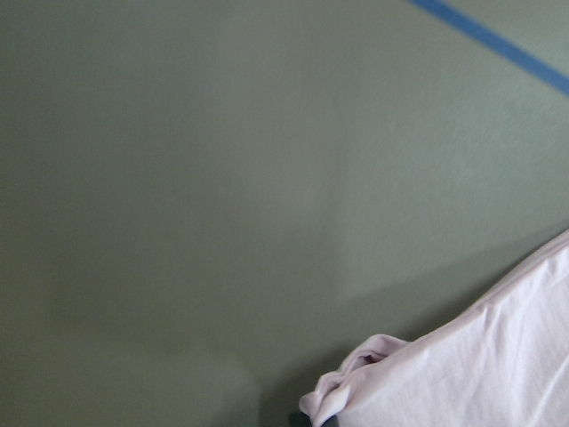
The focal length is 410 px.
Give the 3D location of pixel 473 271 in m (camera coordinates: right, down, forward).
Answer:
(0.095, 0.028, 0.208)

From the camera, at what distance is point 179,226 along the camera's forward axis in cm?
19.2

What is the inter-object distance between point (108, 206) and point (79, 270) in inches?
1.23

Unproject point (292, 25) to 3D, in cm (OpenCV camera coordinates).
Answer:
(0.4, -9.5, 20.6)

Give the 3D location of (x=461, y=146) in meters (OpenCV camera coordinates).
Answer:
(0.091, -0.036, 0.213)

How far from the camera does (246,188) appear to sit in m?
0.20

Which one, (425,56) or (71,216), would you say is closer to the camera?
(71,216)

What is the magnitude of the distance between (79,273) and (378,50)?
18.0 centimetres

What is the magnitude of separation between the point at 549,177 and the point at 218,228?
0.571ft

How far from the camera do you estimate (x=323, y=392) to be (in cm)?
18.1

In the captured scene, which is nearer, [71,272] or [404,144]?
[71,272]

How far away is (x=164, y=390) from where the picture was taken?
185 millimetres

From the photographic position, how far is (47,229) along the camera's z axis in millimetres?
185

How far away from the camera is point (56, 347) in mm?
182

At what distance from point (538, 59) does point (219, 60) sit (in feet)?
0.56

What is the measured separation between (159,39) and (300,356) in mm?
166

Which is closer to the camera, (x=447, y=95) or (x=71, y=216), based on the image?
(x=71, y=216)

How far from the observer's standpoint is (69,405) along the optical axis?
181mm

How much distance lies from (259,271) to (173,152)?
0.07 meters

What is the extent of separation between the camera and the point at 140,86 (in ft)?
0.65

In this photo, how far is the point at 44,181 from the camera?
187mm
